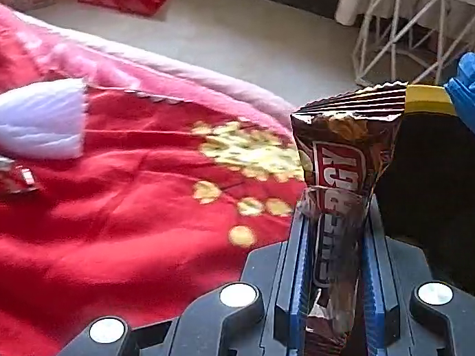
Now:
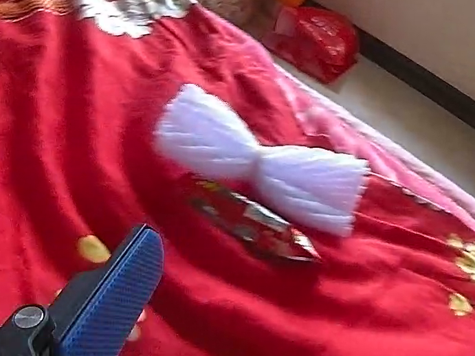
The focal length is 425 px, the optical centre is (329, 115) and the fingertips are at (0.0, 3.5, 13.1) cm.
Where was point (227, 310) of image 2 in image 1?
out of view
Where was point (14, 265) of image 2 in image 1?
out of view
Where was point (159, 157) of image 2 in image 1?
out of view
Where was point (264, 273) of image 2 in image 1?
[4, 213]
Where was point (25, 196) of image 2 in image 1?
out of view
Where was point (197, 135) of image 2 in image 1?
out of view
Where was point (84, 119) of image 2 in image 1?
out of view
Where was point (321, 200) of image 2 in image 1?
[46, 130]
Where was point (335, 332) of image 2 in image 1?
[73, 249]
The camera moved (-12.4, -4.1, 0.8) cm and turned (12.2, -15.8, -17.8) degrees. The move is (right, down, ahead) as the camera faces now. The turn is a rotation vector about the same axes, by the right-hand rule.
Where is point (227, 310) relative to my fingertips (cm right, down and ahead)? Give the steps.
In image 1: out of view, so can't triangulate
Depth by eye ≈ 20.6 cm
Right of the camera ≈ -5.4 cm
Down from the camera ≈ 10.5 cm
From the fingertips = (right, down, depth) − fingertips = (-5.4, 10.5, 20.6) − (0.0, 3.5, 13.1) = (-5.4, 7.0, 7.5) cm
Is that point where the fingertips would close? no
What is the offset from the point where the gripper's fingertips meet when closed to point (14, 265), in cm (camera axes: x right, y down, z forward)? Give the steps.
In image 1: out of view, so can't triangulate
Depth by eye ≈ 16.7 cm
Right of the camera ≈ -16.5 cm
Down from the camera ≈ 7.9 cm
From the fingertips = (right, down, depth) − fingertips = (-16.5, 7.9, 16.7) − (0.0, 3.5, 13.1) = (-16.5, 4.4, 3.6) cm
Is that point where the fingertips would close? no
